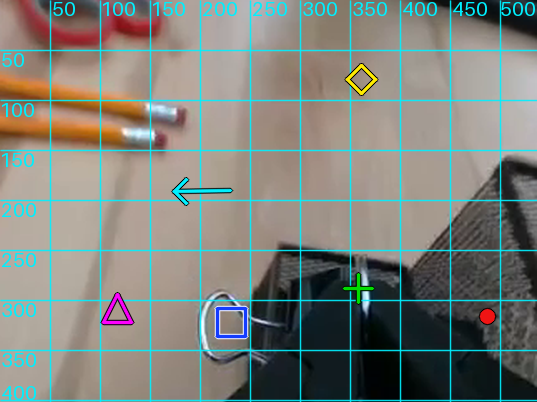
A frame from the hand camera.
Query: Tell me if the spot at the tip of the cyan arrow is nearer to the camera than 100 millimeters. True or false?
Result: False.
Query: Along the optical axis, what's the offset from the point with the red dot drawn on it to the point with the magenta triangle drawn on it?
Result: 49 millimeters.
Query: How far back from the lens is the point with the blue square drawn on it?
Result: 208 millimeters.
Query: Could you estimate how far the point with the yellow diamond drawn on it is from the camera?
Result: 338 millimeters.
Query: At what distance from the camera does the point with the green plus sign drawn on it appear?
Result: 98 millimeters.
